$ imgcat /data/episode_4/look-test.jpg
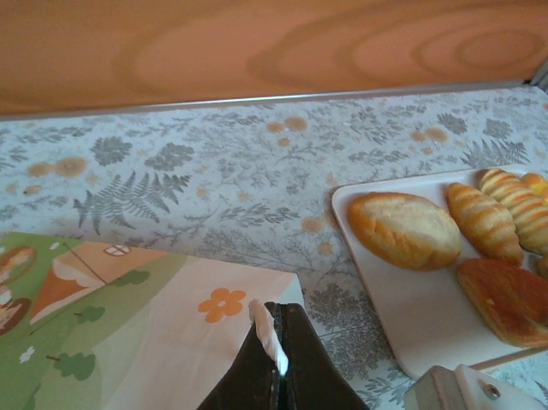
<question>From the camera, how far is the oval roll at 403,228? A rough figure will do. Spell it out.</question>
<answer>Forty centimetres</answer>
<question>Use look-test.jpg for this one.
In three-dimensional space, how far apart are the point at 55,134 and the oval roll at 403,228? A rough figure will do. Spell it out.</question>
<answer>Fifty-two centimetres</answer>
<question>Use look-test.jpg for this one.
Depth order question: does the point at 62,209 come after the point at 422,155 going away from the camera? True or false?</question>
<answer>False</answer>
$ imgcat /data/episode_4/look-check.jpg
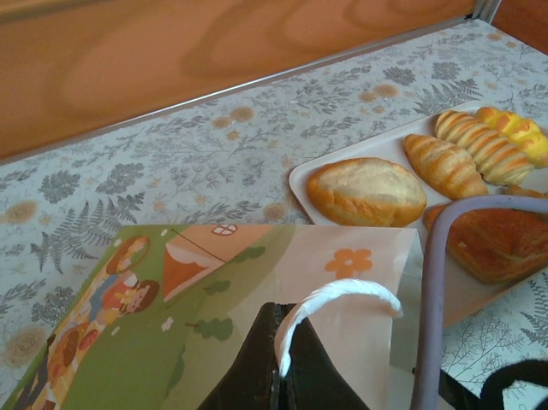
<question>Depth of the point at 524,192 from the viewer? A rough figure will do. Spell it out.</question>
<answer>Forty-three centimetres</answer>
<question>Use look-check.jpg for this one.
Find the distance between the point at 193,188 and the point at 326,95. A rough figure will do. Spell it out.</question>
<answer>Twenty-nine centimetres</answer>
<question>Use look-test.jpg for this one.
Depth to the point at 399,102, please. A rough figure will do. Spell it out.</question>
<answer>Sixty-five centimetres</answer>
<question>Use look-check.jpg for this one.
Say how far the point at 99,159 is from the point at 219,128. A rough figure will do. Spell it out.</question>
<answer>Nineteen centimetres</answer>
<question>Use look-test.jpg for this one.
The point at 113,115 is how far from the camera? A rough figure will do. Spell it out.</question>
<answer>Fifty-five centimetres</answer>
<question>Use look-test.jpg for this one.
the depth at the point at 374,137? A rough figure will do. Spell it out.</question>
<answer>Fifty-eight centimetres</answer>
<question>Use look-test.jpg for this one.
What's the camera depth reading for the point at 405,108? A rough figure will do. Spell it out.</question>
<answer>Sixty-five centimetres</answer>
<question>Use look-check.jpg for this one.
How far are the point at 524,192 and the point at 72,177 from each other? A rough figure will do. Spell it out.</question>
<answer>Sixty-three centimetres</answer>
